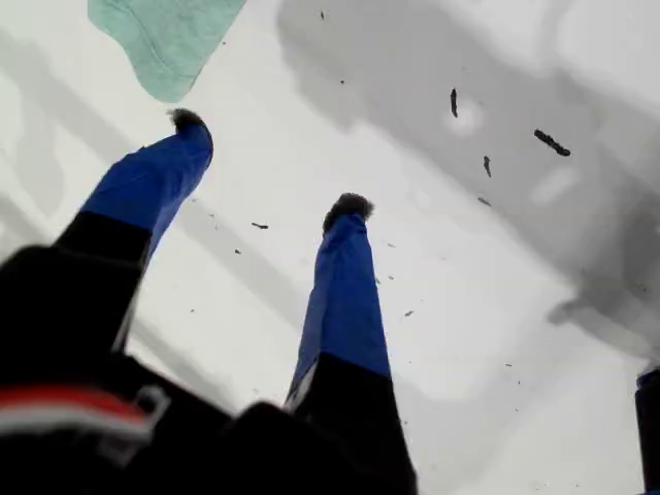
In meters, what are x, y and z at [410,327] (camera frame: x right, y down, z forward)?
(0.044, 0.041, 0.261)

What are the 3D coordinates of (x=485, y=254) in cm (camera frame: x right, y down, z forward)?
(6.8, 0.3, 21.8)

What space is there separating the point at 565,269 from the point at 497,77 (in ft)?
0.276

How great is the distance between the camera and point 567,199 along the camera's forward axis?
0.190 m

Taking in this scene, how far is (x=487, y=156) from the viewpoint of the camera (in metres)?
0.192

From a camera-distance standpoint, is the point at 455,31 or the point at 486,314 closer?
the point at 455,31

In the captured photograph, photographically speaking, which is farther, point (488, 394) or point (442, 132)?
point (488, 394)

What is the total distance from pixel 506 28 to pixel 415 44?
31mm

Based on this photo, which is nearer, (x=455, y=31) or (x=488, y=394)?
(x=455, y=31)

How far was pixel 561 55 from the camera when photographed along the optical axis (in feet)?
0.535

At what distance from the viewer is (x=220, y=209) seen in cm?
26.9

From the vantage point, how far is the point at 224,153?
0.245 m

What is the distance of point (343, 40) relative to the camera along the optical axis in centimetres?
18.9

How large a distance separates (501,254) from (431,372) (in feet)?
0.297

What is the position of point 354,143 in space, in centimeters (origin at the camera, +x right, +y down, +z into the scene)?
(1.2, -4.4, 21.2)

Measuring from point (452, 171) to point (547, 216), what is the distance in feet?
0.131

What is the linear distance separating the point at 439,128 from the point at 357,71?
3.8 cm

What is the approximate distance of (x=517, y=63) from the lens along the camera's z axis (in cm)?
17.0

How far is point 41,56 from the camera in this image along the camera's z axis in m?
0.260

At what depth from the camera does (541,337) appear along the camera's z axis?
9.12 inches

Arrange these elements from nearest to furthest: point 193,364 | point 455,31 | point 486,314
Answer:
point 455,31 → point 486,314 → point 193,364

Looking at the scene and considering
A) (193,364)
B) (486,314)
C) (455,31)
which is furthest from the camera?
(193,364)

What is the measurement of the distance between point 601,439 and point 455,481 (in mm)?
104
